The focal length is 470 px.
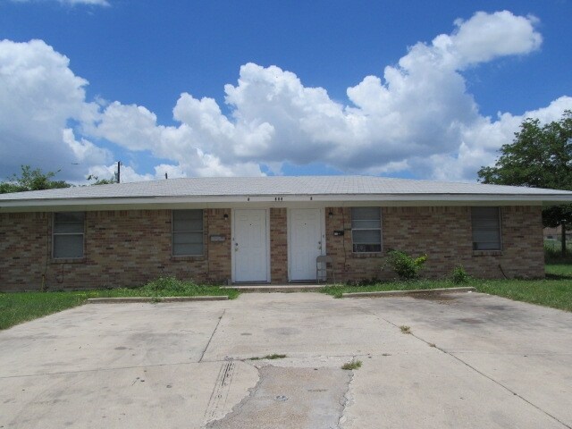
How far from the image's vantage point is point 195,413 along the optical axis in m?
3.84

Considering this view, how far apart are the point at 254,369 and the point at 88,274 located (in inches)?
376

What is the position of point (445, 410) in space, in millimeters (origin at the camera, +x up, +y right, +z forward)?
(-1597, 1299, 3809)

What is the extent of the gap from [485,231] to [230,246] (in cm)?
750

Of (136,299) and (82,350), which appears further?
(136,299)

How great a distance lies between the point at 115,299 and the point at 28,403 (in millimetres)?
6699

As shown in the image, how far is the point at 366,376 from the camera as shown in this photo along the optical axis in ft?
15.4

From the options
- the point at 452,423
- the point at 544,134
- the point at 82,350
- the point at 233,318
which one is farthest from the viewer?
the point at 544,134

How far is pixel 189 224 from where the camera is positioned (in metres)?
13.2

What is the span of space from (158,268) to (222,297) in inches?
127

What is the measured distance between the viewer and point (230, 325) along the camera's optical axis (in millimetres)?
7484

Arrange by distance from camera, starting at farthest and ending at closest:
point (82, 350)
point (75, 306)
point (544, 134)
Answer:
point (544, 134) → point (75, 306) → point (82, 350)

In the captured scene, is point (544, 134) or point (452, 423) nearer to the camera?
point (452, 423)

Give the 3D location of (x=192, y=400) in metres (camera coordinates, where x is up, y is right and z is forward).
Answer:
(-1.64, -0.82, 4.11)

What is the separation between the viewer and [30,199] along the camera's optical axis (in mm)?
12320

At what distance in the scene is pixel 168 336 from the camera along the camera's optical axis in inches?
265

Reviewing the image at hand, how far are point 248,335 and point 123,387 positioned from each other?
8.05ft

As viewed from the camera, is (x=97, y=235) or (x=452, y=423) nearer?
(x=452, y=423)

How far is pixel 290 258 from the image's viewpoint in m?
13.1

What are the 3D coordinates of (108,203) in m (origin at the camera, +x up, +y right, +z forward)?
(0.29, -4.68, 12.35)

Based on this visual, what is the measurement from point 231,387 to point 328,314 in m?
4.19

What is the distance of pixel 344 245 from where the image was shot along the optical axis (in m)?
13.2

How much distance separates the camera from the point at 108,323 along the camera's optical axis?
7.92 m
